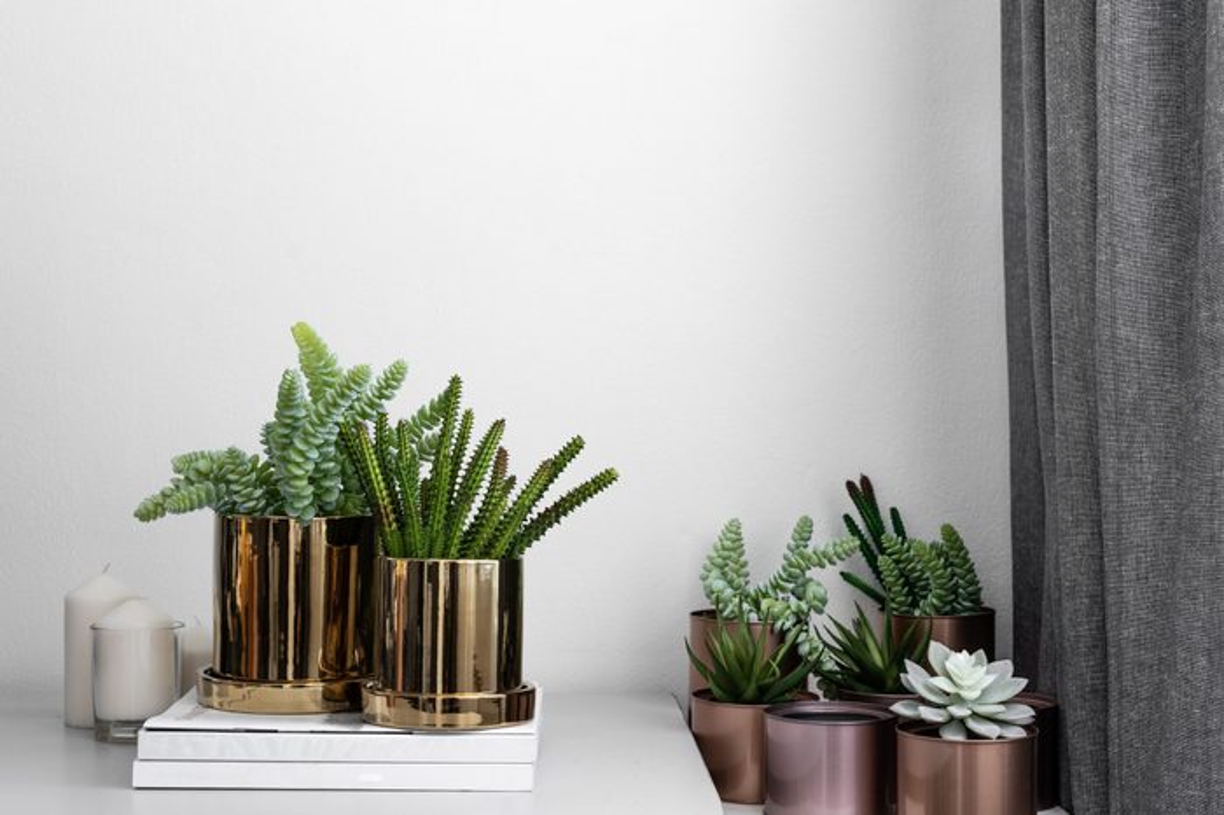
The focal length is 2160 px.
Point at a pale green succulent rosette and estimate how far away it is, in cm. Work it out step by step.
Location: (966, 695)
Endpoints: (901, 677), (1034, 714)
Size in the image = sqrt((1034 - 901)^2 + (714 - 677)^2) = 138 px
Physical size: about 9.4 cm
Distance = focal length * physical size / size in the image = 2160 * 9.4 / 138 = 147.1 cm
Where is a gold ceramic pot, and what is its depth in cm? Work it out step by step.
Location: (291, 614)
Endpoints: (270, 712), (315, 518)
Size in the image = sqrt((315 - 270)^2 + (712 - 518)^2) = 199 px
Physical size: about 14.2 cm
Distance = focal length * physical size / size in the image = 2160 * 14.2 / 199 = 154.1 cm
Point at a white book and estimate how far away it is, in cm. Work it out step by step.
Location: (326, 738)
Endpoints: (140, 735), (535, 745)
Size in the image = sqrt((535 - 140)^2 + (745 - 735)^2) = 395 px
Physical size: about 27.3 cm
Distance = focal length * physical size / size in the image = 2160 * 27.3 / 395 = 149.3 cm
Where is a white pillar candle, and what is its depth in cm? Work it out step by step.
Location: (83, 642)
Endpoints: (69, 726), (100, 574)
Size in the image = sqrt((100 - 69)^2 + (726 - 574)^2) = 155 px
Physical size: about 12.2 cm
Distance = focal length * physical size / size in the image = 2160 * 12.2 / 155 = 170.0 cm
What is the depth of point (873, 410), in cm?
183.1
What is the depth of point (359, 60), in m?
1.843
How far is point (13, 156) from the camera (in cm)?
184.5
